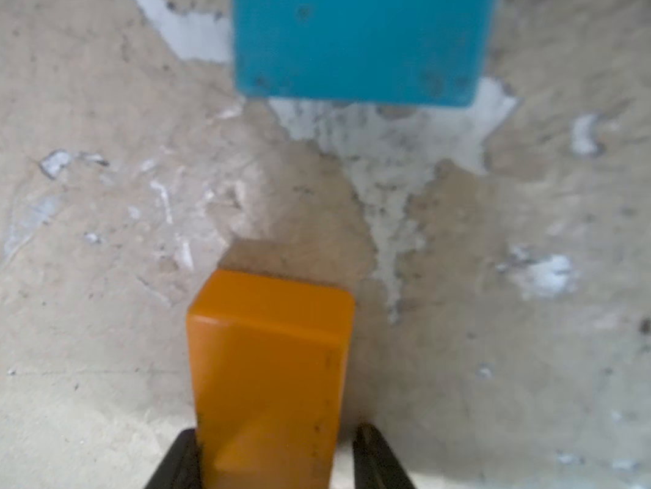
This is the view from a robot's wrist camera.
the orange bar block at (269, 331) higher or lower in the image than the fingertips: higher
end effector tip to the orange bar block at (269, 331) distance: 0.04m
